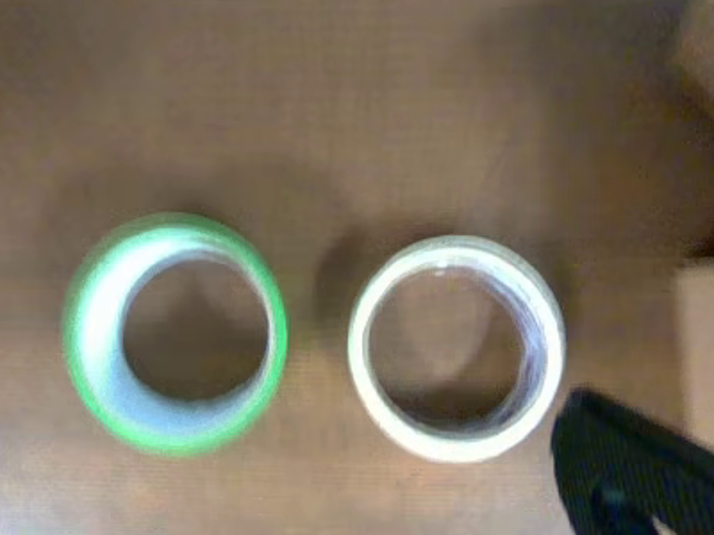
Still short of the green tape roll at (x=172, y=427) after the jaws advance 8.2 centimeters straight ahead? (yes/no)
yes

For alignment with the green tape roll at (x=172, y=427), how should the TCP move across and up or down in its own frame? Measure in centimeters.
4.6 left, 11.1 down

